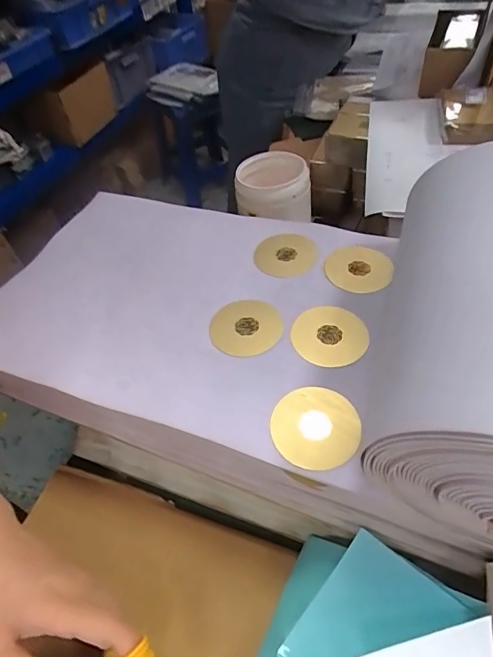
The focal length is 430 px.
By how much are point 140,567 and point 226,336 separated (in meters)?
0.20

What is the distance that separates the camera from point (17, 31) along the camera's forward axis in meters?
1.33

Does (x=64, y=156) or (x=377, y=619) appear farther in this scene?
(x=64, y=156)

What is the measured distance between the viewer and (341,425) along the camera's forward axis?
0.960 ft

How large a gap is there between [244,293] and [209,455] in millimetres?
145

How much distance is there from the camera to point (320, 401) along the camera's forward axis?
11.99 inches

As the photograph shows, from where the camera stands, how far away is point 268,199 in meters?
0.52

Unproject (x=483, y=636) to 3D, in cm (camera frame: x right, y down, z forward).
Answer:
(12.3, 16.0, 22.3)

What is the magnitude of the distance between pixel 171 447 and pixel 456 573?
0.21m

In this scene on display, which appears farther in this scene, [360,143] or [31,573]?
[360,143]

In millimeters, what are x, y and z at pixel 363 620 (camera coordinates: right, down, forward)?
(69, 174, 255)

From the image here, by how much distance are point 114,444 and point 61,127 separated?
1.52 meters

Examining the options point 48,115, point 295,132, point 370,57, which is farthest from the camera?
point 48,115

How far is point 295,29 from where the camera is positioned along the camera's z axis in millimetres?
765

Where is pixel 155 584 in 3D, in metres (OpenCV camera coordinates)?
(-0.070, 0.198, 0.332)

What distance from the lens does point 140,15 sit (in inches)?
69.49

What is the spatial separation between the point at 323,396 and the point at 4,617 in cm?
24.2

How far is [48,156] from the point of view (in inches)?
62.50

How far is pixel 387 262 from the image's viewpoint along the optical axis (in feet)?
1.26

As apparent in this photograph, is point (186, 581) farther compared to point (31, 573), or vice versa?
point (186, 581)

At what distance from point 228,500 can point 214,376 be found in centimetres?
10.7

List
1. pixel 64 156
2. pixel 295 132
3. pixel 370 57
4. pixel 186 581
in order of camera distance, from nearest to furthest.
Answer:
pixel 186 581, pixel 295 132, pixel 370 57, pixel 64 156

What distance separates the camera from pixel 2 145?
4.527ft
